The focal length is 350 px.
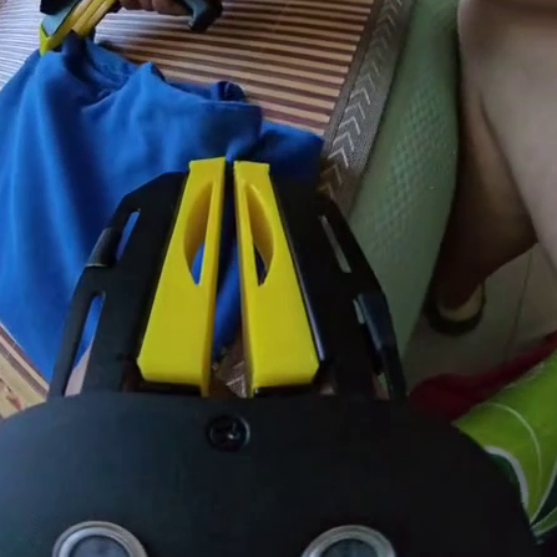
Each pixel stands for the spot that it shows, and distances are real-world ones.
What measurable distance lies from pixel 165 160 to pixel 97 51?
8.91 inches

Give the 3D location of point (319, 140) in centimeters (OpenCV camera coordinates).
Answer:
(4.6, -14.1, 34.5)

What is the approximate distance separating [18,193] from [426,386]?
1.142 m

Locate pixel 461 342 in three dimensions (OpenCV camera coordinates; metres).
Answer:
(0.570, 0.227, 1.055)

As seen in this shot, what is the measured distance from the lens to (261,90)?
0.384 m

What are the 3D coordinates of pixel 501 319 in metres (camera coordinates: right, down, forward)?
(0.701, 0.172, 1.027)

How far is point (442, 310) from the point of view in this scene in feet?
3.317

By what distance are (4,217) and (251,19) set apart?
460 mm

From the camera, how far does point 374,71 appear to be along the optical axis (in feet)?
1.182

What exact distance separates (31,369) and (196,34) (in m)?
0.534

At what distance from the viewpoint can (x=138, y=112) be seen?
13.83 inches

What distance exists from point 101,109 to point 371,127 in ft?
1.119

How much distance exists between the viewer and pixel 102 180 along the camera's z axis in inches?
14.36

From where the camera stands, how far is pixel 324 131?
363mm

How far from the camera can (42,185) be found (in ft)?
1.216

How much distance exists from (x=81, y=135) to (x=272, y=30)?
301 millimetres

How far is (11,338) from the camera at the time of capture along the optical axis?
39.8 centimetres

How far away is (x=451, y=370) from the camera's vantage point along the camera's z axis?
41.52 inches
